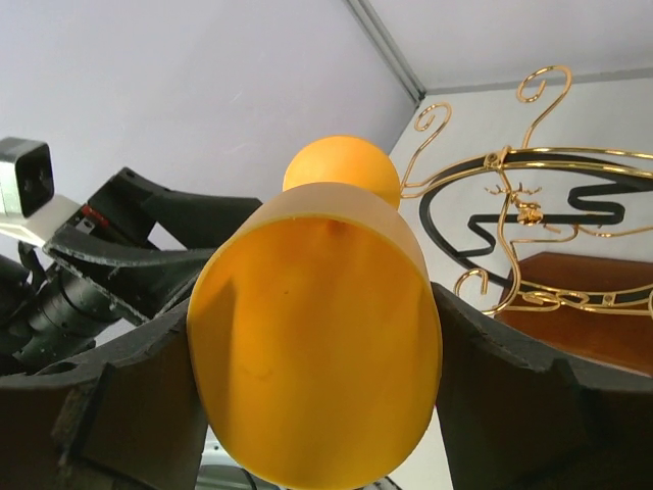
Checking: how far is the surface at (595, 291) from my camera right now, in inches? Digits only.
19.1
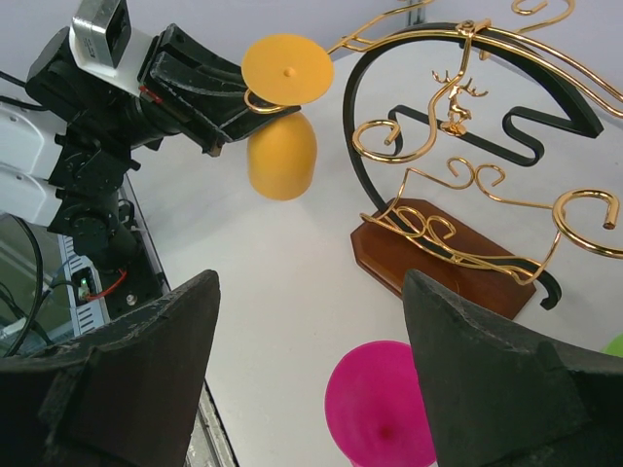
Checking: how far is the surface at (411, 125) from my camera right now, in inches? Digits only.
25.6
